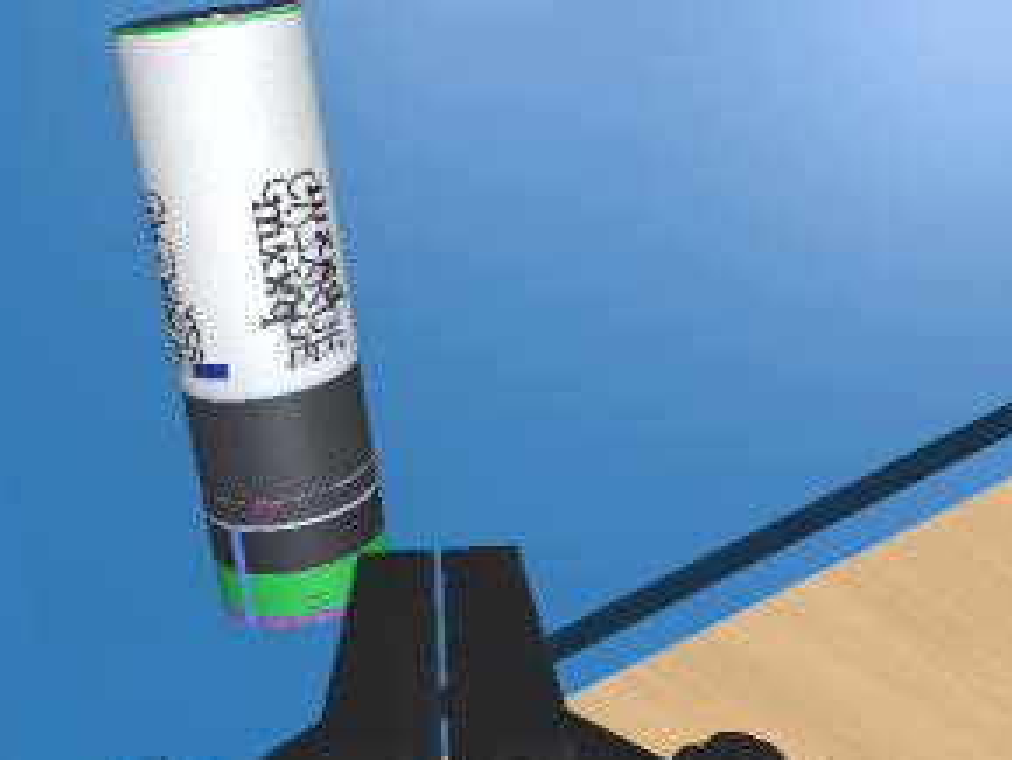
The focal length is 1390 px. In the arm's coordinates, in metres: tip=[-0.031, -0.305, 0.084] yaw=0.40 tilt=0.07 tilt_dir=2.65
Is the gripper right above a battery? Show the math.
Battery: pixel (257, 302)
Going straight down, the gripper lands at: (449, 475)
Offset right in the picture ≈ -0.020 m
Offset up in the picture ≈ 0.029 m
Picture right, in the arm's axes = (cos(yaw), sin(yaw)) = (cos(0.40), sin(0.40)) = (0.921, 0.389)
Picture up, in the arm's axes = (-sin(yaw), cos(yaw)) = (-0.389, 0.921)
Move = offset right * picture right + offset up * picture up = -0.020 * (0.921, 0.389) + 0.029 * (-0.389, 0.921) = (-0.030, 0.019) m
New position = tip + move = (-0.031, -0.305) + (-0.030, 0.019) = (-0.061, -0.286) m
Length of the move = sqrt((-0.030)^2 + 0.019^2) = 0.036 m
Lined up (within 0.02 m)? 0.036 >= 0.02, so no
